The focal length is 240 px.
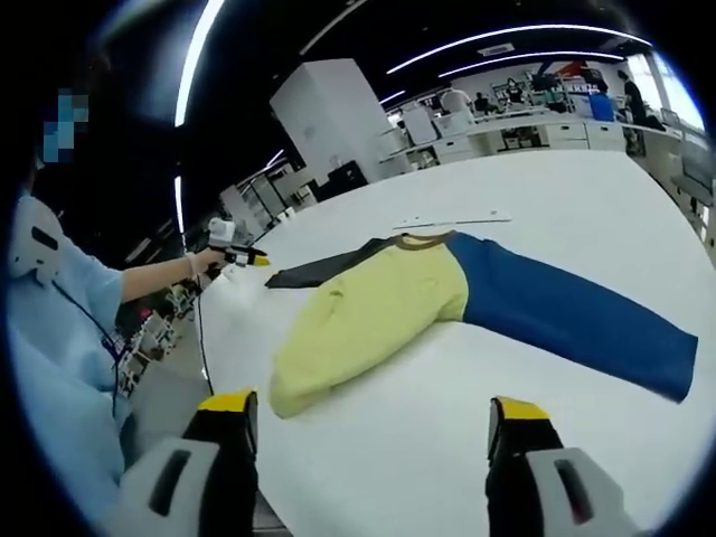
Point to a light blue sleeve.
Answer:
(103, 289)

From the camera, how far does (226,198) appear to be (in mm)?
4950

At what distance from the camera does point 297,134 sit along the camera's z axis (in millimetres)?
2813

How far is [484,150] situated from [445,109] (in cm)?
221.2

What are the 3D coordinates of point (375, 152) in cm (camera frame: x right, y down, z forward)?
(5.4, -177.4, 272.6)

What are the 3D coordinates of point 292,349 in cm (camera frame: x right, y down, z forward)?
(-11.3, 8.8, 31.7)

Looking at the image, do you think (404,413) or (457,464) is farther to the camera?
(404,413)

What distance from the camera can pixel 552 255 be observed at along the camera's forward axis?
0.266m

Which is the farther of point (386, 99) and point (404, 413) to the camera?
point (386, 99)

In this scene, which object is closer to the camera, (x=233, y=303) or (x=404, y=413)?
(x=404, y=413)

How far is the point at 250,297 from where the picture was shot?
0.724 metres

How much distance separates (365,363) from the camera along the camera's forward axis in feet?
0.882

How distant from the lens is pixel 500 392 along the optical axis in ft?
0.594

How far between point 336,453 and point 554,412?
0.713 ft

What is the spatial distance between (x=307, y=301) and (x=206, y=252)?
31.0 cm

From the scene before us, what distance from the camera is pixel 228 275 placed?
111.8cm

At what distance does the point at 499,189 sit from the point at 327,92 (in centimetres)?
290.1

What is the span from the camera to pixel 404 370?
0.256 metres
